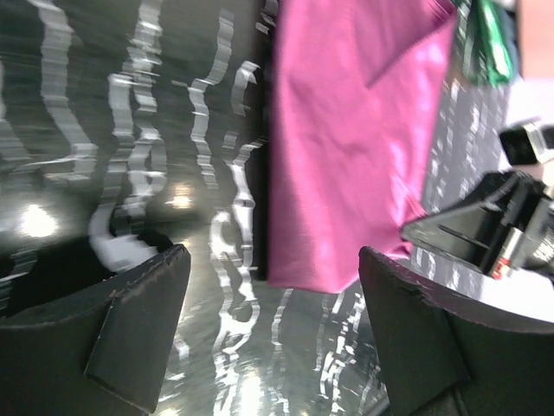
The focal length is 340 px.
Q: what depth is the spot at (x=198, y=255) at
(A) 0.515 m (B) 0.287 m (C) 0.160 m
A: (C)
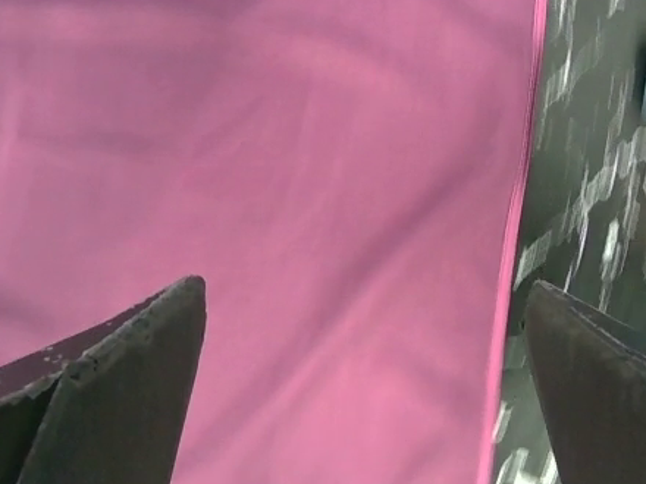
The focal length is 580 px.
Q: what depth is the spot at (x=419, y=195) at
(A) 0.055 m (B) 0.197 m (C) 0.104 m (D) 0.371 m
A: (D)
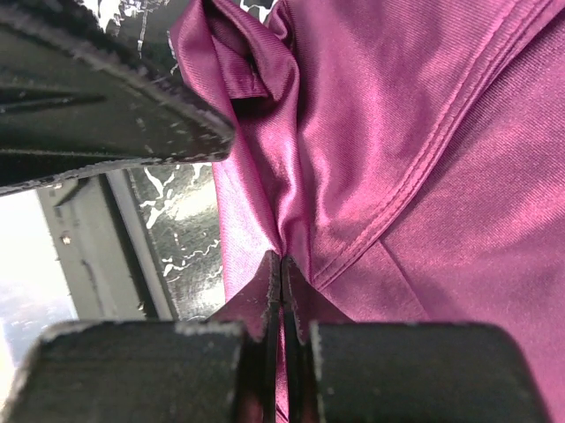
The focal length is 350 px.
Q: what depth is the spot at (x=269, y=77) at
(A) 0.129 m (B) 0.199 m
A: (A)
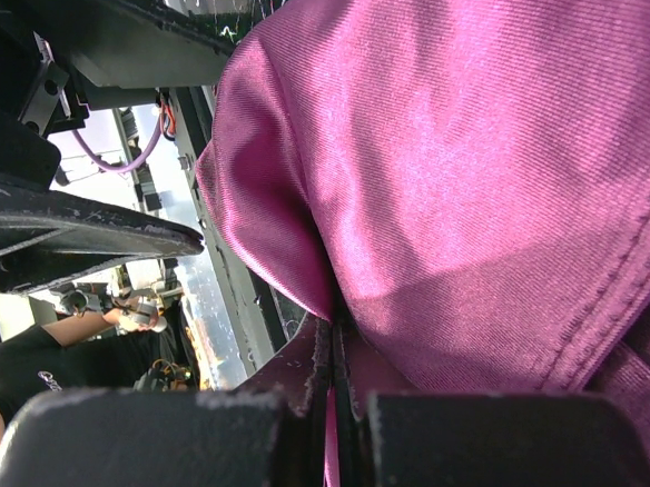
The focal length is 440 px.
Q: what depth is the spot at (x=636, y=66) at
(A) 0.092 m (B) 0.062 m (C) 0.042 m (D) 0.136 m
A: (B)
